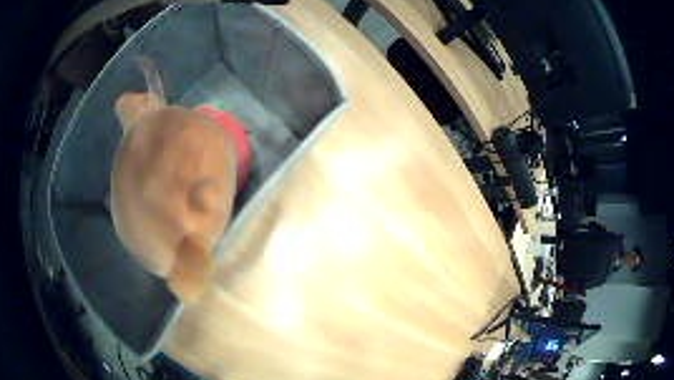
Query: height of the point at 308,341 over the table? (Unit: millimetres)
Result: 0mm
